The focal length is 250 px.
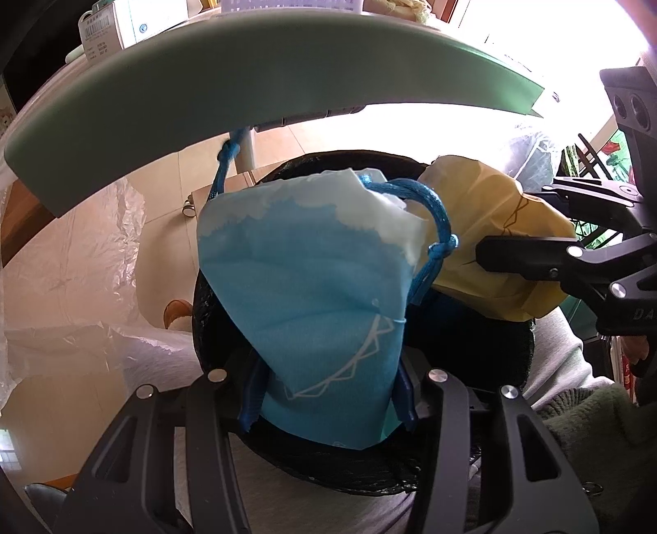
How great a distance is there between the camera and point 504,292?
0.110 meters

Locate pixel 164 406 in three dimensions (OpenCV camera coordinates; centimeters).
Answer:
(-5.2, 4.5, 6.0)

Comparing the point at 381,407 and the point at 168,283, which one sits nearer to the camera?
the point at 381,407

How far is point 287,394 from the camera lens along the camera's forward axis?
0.260 ft

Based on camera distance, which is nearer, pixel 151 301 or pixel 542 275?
pixel 542 275

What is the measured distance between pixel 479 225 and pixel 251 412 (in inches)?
5.07

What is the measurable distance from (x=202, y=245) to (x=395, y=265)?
6.6cm

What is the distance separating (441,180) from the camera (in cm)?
14.2

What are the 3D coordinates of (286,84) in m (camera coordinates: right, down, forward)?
(-0.012, -0.055, 0.061)

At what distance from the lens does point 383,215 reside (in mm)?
66

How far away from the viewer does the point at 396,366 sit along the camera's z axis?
0.259 ft

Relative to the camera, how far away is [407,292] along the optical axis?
71 mm

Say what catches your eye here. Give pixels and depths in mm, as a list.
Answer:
- yellow bag (485,229): 107 mm
- black-lined trash bin (352,468): 104 mm
- blue drawstring bag (304,296): 76 mm

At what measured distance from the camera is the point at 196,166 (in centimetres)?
102.0

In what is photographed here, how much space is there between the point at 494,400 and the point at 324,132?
4.219 feet

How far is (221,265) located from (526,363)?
216mm

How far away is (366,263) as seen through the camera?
0.226ft

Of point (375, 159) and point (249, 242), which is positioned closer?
point (249, 242)
